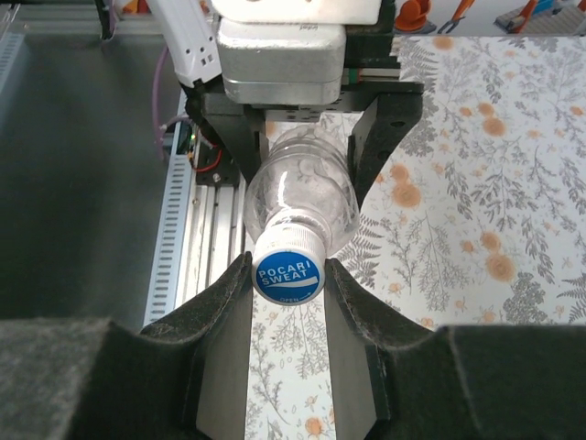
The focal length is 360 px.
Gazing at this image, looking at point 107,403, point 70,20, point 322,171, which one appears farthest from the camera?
point 70,20

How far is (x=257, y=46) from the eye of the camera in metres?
0.112

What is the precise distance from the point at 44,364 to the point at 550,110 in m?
0.817

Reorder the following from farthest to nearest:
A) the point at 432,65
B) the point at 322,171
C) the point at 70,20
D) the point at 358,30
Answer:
the point at 70,20, the point at 432,65, the point at 322,171, the point at 358,30

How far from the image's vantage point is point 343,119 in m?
0.641

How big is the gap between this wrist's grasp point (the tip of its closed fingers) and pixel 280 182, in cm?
4.9

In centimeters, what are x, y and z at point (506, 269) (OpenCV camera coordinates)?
(31.3, 7.5, 52.8)

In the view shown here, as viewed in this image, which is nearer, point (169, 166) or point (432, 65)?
point (169, 166)

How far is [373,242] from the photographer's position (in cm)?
54.5

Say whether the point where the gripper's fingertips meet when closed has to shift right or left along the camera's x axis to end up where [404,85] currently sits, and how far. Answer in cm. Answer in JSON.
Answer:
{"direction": "right", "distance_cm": 5.3}

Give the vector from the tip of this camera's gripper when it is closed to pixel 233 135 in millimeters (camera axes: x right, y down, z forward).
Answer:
(-31, -63, 42)

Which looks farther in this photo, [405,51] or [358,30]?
[405,51]

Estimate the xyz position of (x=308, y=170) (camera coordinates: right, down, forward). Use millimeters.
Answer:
(7, -25, 184)

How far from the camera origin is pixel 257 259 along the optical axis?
134 millimetres

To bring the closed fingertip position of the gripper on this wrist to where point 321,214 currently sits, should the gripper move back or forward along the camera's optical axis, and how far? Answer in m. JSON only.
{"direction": "forward", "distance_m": 0.020}

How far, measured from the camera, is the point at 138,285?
518mm

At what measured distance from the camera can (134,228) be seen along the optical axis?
555 millimetres

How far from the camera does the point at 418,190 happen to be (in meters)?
0.582

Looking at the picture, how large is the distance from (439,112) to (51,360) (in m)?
0.708

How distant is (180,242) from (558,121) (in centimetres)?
68.6

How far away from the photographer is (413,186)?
0.585 metres

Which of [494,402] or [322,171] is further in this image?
[322,171]

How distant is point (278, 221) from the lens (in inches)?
5.98

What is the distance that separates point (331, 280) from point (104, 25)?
80.9 cm

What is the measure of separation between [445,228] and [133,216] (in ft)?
1.597

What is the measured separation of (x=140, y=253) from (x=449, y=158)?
0.522 meters

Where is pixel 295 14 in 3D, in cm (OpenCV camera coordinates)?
(0.0, -6.4, 11.2)
